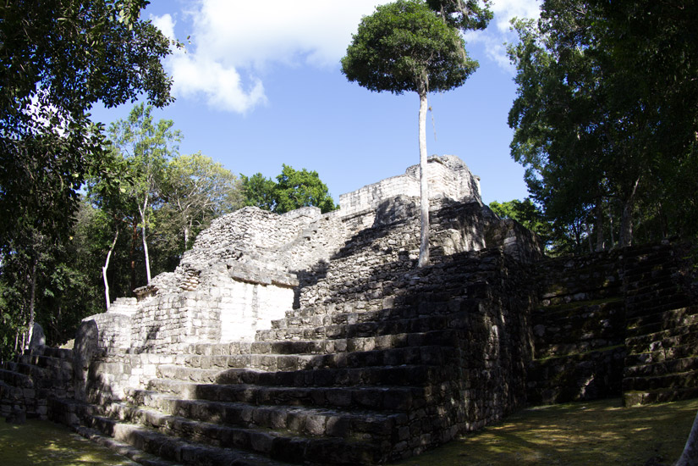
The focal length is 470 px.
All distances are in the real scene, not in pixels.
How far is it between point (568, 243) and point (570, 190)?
47.6ft

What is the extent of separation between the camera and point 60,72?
18.5ft

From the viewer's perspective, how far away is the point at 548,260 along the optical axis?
10867mm

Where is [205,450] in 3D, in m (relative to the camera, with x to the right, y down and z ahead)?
(-1.57, 2.37, 5.08)

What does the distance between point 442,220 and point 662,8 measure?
880cm

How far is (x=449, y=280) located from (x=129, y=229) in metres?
22.7

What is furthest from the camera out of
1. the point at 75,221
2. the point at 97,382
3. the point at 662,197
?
the point at 662,197

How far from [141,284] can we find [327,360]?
24.6 metres

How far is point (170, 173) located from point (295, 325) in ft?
62.9

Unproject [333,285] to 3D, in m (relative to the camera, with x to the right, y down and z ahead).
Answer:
(-0.35, 1.20, 10.78)

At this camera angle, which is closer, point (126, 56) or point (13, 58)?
point (13, 58)

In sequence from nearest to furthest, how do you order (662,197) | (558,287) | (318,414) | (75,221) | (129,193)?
(318,414)
(75,221)
(558,287)
(662,197)
(129,193)

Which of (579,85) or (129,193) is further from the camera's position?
(129,193)

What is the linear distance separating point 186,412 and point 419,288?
4.55 metres

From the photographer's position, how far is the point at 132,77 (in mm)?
7598

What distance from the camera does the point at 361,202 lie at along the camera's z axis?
1934cm

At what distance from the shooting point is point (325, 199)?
3466 centimetres

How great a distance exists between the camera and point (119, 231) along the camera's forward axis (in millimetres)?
25766

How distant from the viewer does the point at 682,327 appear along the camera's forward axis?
6.26m

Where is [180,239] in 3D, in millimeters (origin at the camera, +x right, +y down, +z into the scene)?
(-9556, 360, 26438)

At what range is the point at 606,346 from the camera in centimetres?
779

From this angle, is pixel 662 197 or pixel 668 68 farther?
pixel 662 197

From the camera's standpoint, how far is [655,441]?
13.3ft
